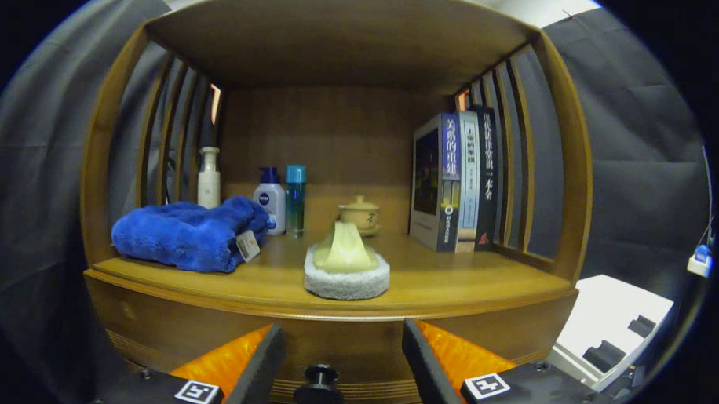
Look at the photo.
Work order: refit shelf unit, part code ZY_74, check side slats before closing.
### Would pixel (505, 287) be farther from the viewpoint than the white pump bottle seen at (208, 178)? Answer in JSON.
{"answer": false}

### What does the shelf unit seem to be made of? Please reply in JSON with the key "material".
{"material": "wood"}

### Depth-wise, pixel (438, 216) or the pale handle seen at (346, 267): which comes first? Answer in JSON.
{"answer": "pale handle seen at (346, 267)"}

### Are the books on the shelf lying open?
No, they're closed and upright.

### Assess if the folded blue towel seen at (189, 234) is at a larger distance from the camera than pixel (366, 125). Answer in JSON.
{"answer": false}

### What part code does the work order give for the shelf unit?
ZY_74

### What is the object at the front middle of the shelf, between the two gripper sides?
It is a scrubbing brush with a pale yellow-green handle and a light grey, fuzzy base.

